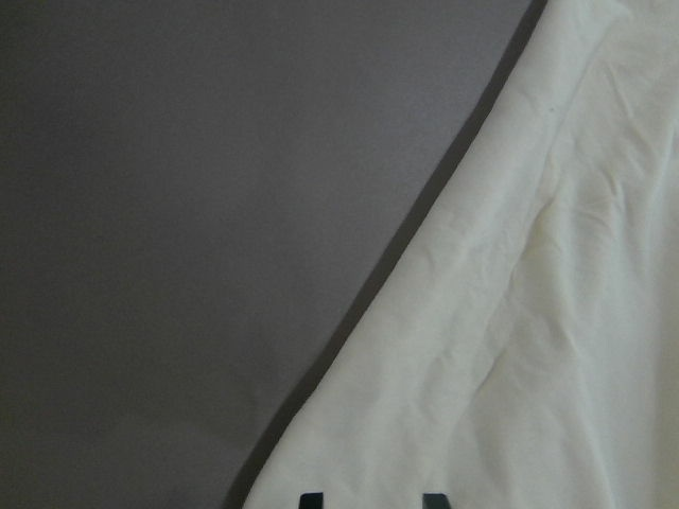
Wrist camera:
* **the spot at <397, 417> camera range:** 8 inches
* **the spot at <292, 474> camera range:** 7 inches
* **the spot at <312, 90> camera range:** 8 inches
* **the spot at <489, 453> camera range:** 9 inches
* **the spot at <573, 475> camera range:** 9 inches
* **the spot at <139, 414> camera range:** 7 inches
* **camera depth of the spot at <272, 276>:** 7 inches
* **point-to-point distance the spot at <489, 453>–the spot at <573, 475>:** 2 inches
